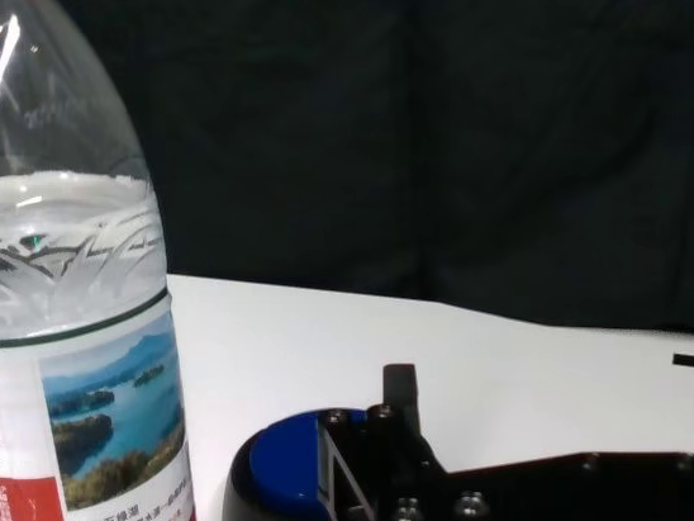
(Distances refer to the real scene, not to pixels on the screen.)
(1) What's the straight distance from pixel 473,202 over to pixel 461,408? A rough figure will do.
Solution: 15 centimetres.
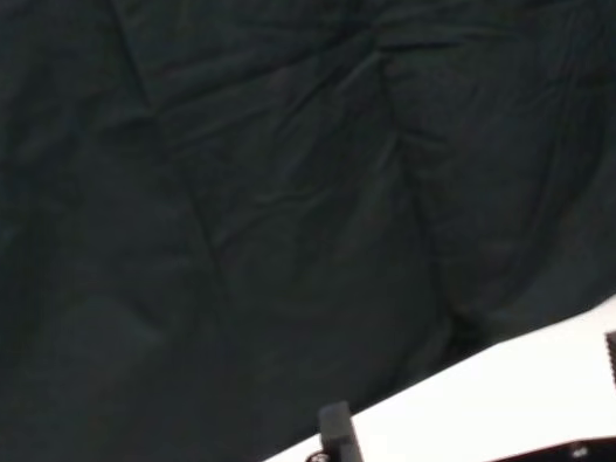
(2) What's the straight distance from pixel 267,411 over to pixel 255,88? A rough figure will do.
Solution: 23 centimetres.
